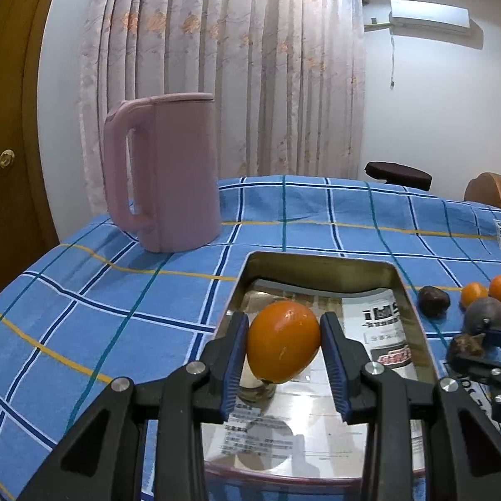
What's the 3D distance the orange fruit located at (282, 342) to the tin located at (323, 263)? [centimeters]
15 centimeters
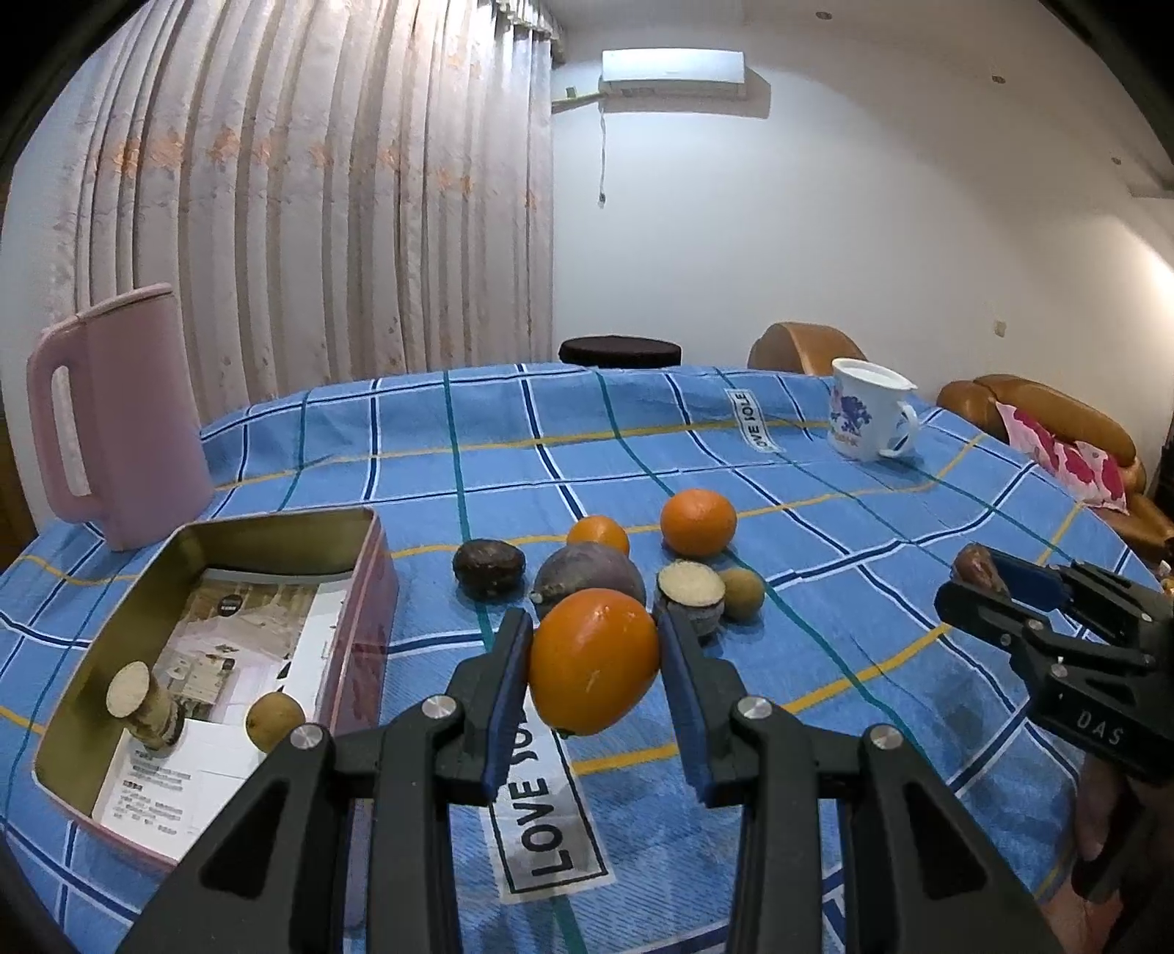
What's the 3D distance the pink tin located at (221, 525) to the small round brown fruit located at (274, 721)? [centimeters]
15 centimeters
